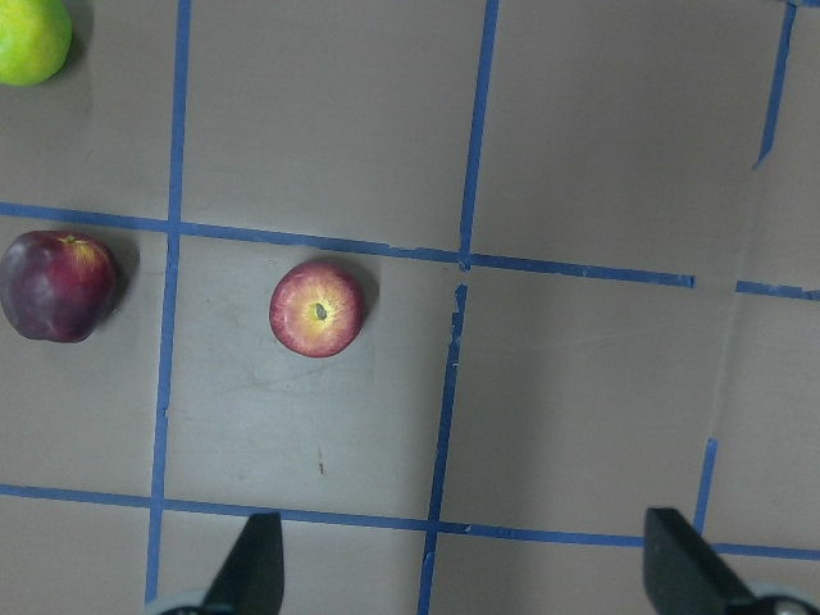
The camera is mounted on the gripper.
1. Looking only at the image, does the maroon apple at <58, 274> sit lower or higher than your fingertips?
higher
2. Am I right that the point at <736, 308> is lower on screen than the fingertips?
nope
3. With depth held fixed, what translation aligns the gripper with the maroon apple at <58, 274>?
26.9 centimeters to the left / 5.2 centimeters up
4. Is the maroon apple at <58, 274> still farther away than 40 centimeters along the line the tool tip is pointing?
nope
